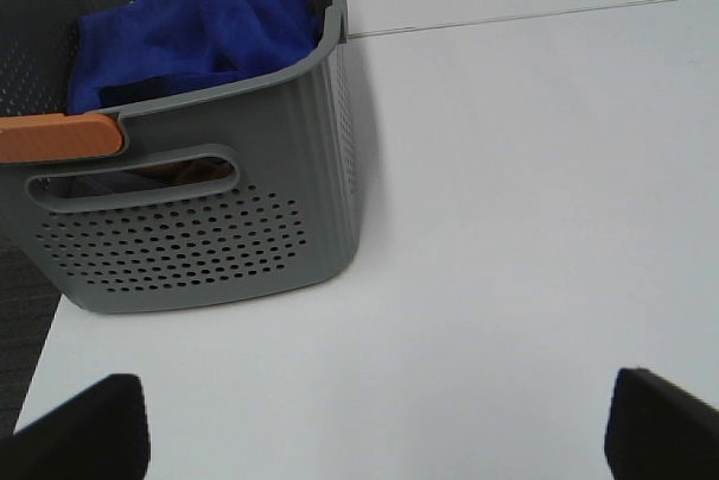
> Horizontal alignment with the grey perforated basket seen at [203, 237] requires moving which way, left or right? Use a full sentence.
Relative to my fingers, the grey perforated basket seen at [203, 237] is on my left.
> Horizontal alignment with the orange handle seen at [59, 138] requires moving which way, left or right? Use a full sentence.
Relative to my fingers, the orange handle seen at [59, 138] is on my left.
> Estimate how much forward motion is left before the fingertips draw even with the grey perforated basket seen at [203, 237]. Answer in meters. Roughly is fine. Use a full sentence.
The forward offset of the grey perforated basket seen at [203, 237] from the gripper's fingertips along the gripper's pointing direction is 0.26 meters.
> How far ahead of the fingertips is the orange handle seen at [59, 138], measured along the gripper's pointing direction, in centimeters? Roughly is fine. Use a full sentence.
Along the tool axis, the orange handle seen at [59, 138] sits beyond the tool tip by 20 centimeters.
